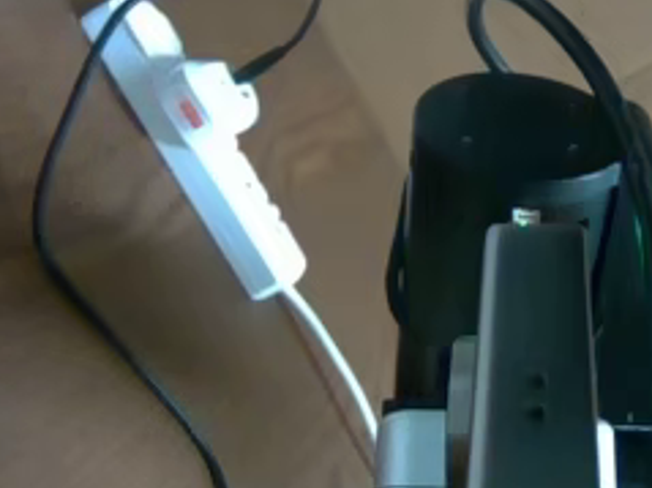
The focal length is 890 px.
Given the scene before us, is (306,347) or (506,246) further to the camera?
(306,347)

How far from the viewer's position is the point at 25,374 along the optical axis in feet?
1.423

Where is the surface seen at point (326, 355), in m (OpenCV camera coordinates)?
(0.002, 0.084, 0.675)

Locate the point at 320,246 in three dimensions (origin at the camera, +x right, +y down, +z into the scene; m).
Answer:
(-0.001, 0.003, 0.758)

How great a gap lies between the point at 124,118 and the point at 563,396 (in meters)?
0.539

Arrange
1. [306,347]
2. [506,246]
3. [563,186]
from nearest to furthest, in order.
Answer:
1. [506,246]
2. [563,186]
3. [306,347]

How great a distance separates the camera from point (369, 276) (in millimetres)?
813

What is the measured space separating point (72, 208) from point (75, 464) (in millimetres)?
148

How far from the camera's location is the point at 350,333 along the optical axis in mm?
725

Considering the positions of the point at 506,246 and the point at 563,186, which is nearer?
the point at 506,246

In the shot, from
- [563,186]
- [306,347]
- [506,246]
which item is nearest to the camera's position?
[506,246]

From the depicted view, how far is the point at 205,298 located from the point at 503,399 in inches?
19.53

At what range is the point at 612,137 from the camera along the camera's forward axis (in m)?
0.226

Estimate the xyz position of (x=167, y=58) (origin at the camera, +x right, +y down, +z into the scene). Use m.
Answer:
(-0.095, -0.117, 0.617)

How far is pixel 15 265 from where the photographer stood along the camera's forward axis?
46.2 centimetres

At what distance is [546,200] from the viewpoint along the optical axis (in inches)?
8.25

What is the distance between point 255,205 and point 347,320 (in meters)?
0.146

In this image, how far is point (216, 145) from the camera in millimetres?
619

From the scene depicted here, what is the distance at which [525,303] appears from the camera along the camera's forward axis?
4.04 inches

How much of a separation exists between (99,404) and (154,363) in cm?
5.4

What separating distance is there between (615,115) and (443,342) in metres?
0.077

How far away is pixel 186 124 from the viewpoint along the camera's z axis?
1.947ft
